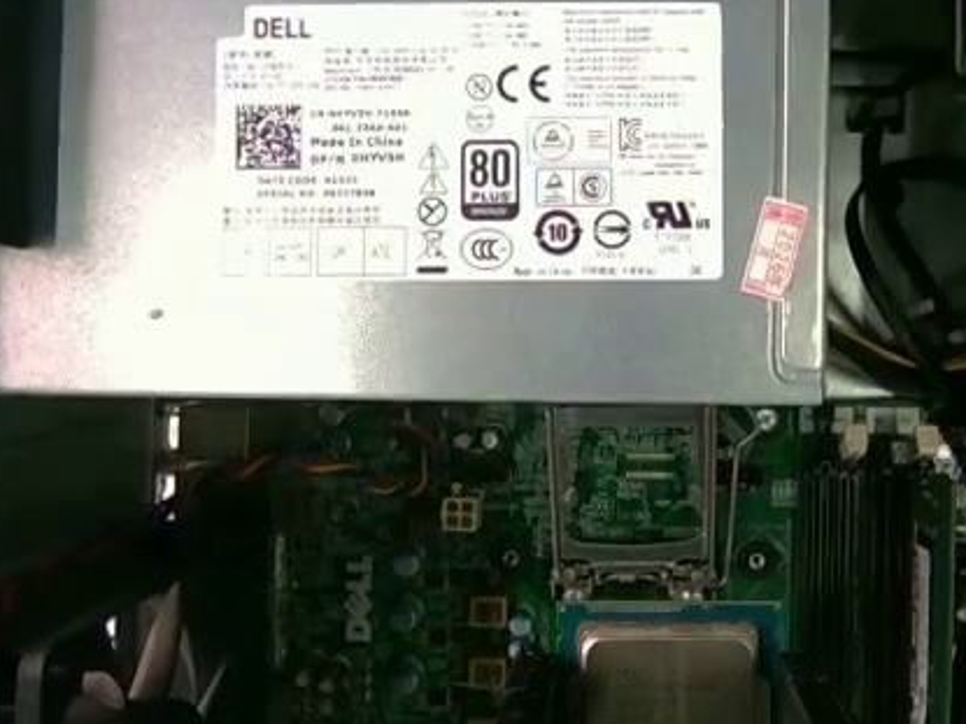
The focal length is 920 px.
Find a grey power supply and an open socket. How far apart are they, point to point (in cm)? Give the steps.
Grey power supply: pixel (410, 131), depth ≈ 14.1 cm
Open socket: pixel (629, 485), depth ≈ 28.2 cm
Offset across the image ≈ 8.6 cm
Depth offset = 28.2 - 14.1 = 14.1 cm
Straight-line distance = √(offset across the image² + depth offset²) = √(8.6² + 14.1²) = 16.5 cm
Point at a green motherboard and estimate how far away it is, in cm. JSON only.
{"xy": [373, 550], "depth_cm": 28.2}
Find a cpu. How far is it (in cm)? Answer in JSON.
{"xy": [669, 715], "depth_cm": 15.2}
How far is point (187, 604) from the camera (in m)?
0.207
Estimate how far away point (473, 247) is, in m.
0.141
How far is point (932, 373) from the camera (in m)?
0.270
